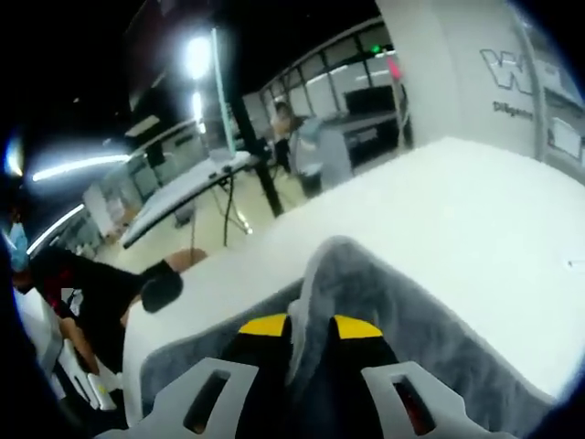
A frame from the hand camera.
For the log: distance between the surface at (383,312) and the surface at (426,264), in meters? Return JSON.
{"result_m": 0.082}
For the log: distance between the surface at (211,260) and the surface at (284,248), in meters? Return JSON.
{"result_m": 0.135}
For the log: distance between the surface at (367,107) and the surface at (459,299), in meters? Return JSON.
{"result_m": 3.077}
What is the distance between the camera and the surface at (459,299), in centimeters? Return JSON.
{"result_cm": 13.0}
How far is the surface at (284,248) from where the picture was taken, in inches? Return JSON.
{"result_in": 10.9}
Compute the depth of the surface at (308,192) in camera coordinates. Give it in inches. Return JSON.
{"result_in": 94.9}
